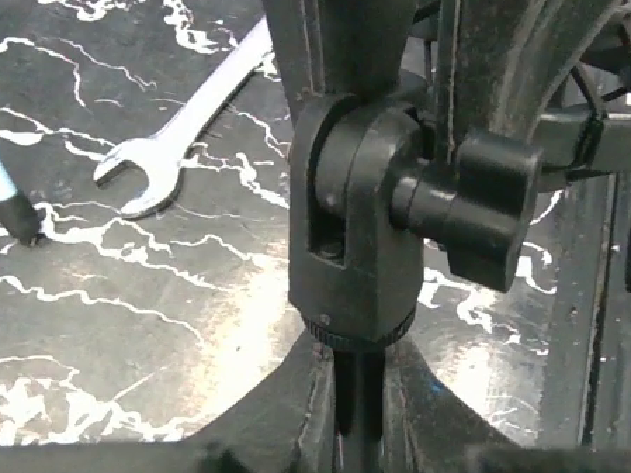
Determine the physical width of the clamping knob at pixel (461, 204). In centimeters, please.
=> ~1.8 centimeters
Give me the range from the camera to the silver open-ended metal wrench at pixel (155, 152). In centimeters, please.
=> ~36.6 centimeters
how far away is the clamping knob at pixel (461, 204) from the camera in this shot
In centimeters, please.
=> ~7.9 centimeters
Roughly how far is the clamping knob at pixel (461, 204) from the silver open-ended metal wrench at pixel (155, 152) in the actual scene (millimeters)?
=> ~325 millimeters
